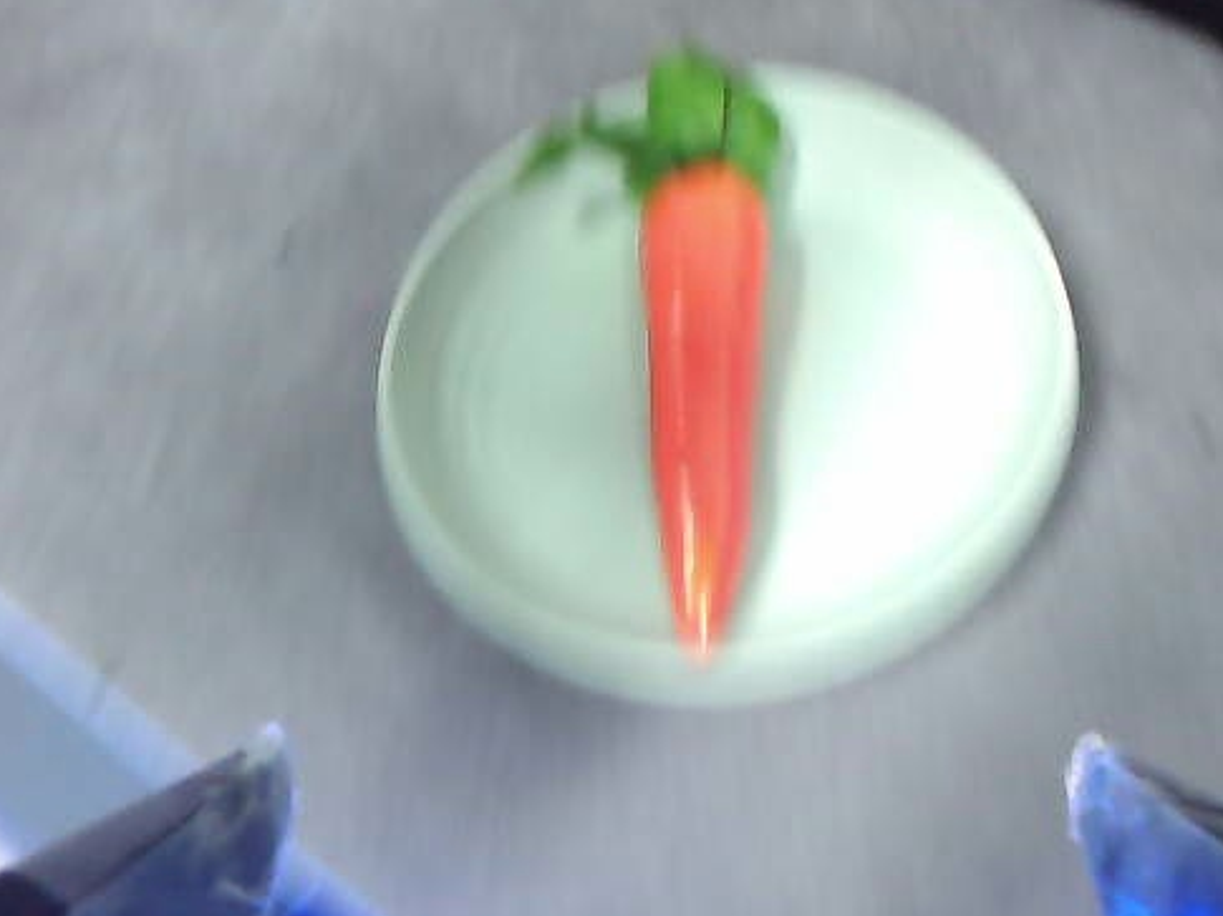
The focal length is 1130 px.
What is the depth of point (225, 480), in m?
0.359
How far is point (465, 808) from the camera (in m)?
0.314
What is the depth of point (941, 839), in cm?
29.6
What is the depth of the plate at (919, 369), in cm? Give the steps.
Physical size ≈ 19.8 cm
Opposite edges: (388, 493), (1064, 297)
Apparent size = √((1064 − 388)² + (493 − 297)²) = 704 px
Distance = focal length × physical size ÷ apparent size = 1130 × 19.8 ÷ 704 = 31.8 cm
